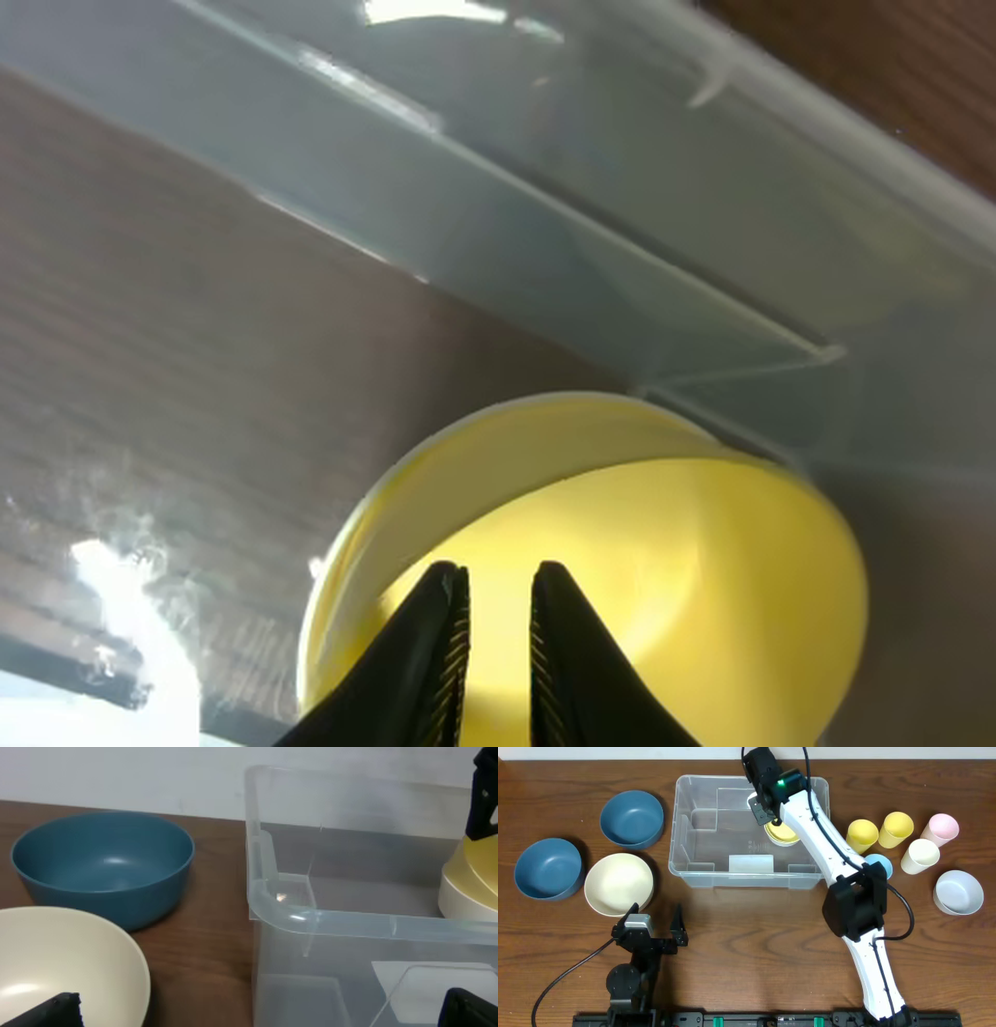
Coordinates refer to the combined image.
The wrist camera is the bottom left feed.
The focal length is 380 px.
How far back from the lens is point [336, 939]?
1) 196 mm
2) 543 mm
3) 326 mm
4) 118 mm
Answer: 1) 196 mm
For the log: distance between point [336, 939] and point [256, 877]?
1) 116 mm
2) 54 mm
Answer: 2) 54 mm
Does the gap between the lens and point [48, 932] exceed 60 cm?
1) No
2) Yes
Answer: 1) No
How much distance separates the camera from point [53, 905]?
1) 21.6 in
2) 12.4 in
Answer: 2) 12.4 in
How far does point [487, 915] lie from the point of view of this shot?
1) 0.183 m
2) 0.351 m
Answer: 2) 0.351 m
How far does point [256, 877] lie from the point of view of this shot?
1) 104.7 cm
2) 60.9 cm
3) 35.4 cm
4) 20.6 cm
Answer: 4) 20.6 cm
